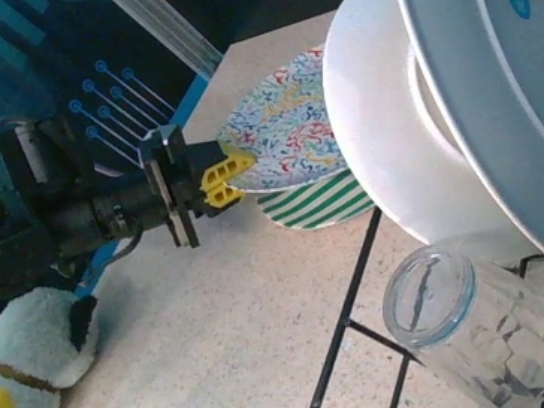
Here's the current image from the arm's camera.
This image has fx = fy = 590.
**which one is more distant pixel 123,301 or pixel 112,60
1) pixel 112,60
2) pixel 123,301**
1)

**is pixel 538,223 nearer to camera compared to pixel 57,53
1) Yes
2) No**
1)

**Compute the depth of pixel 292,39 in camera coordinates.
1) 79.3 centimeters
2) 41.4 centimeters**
1)

